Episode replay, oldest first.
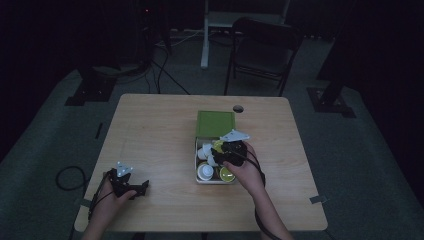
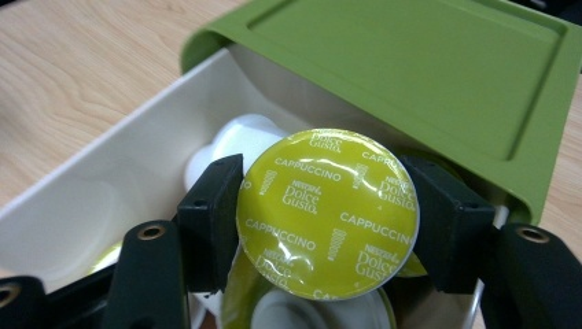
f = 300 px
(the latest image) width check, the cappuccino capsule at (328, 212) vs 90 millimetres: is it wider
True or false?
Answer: False.
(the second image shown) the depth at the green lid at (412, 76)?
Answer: 122 millimetres.
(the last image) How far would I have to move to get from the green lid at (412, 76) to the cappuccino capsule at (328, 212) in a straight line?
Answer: 75 millimetres.
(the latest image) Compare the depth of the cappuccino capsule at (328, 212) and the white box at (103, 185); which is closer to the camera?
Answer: The cappuccino capsule.
